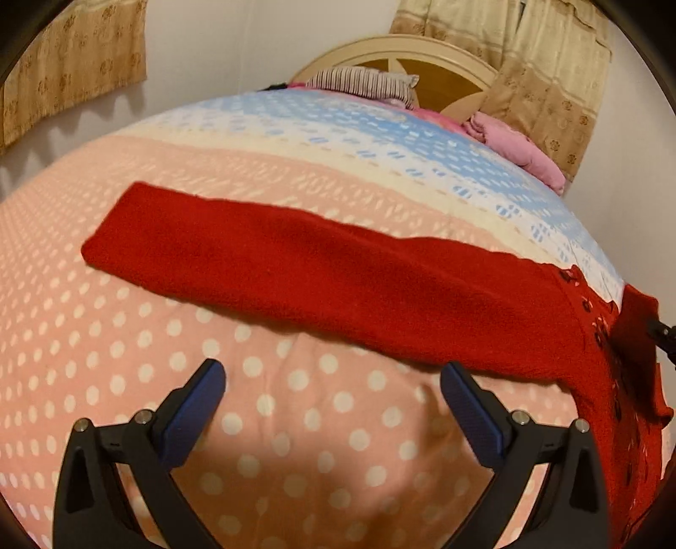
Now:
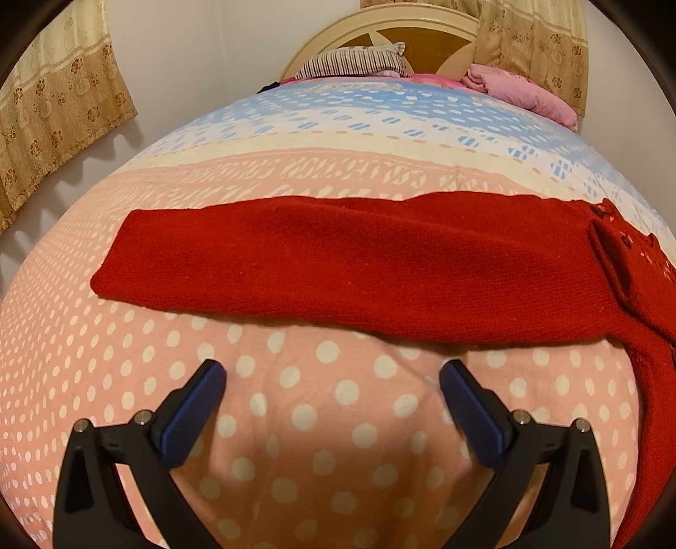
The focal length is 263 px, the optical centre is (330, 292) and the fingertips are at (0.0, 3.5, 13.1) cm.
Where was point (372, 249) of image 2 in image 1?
[375, 278]
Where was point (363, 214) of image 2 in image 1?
[369, 246]
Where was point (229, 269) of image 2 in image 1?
[239, 268]
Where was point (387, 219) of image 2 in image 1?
[390, 255]
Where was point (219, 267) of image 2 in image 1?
[228, 263]
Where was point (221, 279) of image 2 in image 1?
[231, 277]
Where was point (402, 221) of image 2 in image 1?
[402, 259]
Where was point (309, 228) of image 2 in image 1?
[319, 246]
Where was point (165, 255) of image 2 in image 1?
[169, 238]
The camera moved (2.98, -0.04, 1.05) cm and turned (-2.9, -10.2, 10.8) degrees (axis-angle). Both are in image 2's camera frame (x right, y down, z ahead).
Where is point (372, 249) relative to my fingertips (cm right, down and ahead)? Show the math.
Same point in image 1: (375, 278)
Lens distortion: small
Corrected for the turn = (375, 278) rotated by (2.9, 10.2, -10.8) degrees = (420, 250)
Disparity in x = 420 - 372 = 48 px
Pixels from centre = 420 - 330 = 90 px
Depth = (focal length * move right - pixels from centre * move ahead) / disparity = (263 * 2.98 - 90 * 1.05) / 48 = (783.74 - 94.5) / 48 = 689.24 / 48 = 14.4 cm
Right of the camera = (x - centre x) * depth / focal length = (372 - 330) * 14.4 / 263 = 2.3 cm
Down from the camera = (y - centre y) * depth / focal length = (249 - 292) * 14.4 / 263 = -2.4 cm
From the fingertips = (right, down, depth) - fingertips = (2.3, -2.4, 14.4) - (0.0, 3.5, 13.1) = (2.3, -5.9, 1.3) cm
Between the fingers? no
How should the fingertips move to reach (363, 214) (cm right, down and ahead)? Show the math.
Same point in image 1: (369, 246)
Lens distortion: small
Corrected for the turn = (369, 246) rotated by (2.9, 10.2, -10.8) degrees = (408, 219)
Disparity in x = 408 - 363 = 45 px
Pixels from centre = 408 - 330 = 78 px
Depth = (focal length * move right - pixels from centre * move ahead) / disparity = (263 * 2.98 - 78 * 1.05) / 45 = (783.74 - 81.9) / 45 = 701.84 / 45 = 15.6 cm
Right of the camera ~ 2.0 cm
Down from the camera ~ -4.8 cm
From the fingertips = (right, down, depth) - fingertips = (2.0, -4.8, 15.6) - (0.0, 3.5, 13.1) = (2.0, -8.3, 2.5) cm
Between the fingers? no
